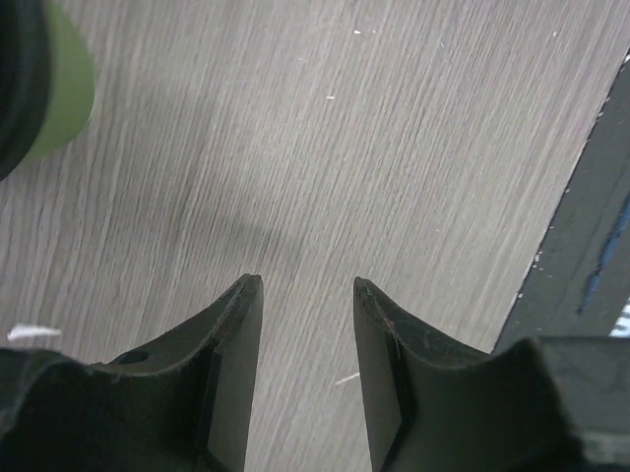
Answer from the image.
**Question:** Tell me the distance from the viewpoint to the spot at pixel column 69, row 313.
A) 9 cm
B) 19 cm
C) 4 cm
**Answer:** B

**Question:** Camera-wise, the spot at pixel column 129, row 103 or the spot at pixel column 251, row 254, which is closer?
A) the spot at pixel column 129, row 103
B) the spot at pixel column 251, row 254
**Answer:** A

**Question:** How far do you reckon the spot at pixel column 392, row 63 is from the spot at pixel column 101, row 231?
A) 30 cm
B) 17 cm
**Answer:** B

**Question:** Would you say the spot at pixel column 392, row 63 is behind the spot at pixel column 120, row 24, depth-wise, from the camera's view?
A) No
B) Yes
**Answer:** B

**Question:** depth of the spot at pixel column 101, row 231
A) 44 cm
B) 28 cm
C) 67 cm
D) 18 cm
**Answer:** D

**Question:** Find the distance between the spot at pixel column 346, row 125 and the camera.
A) 58 cm
B) 35 cm
C) 21 cm
D) 12 cm
**Answer:** C

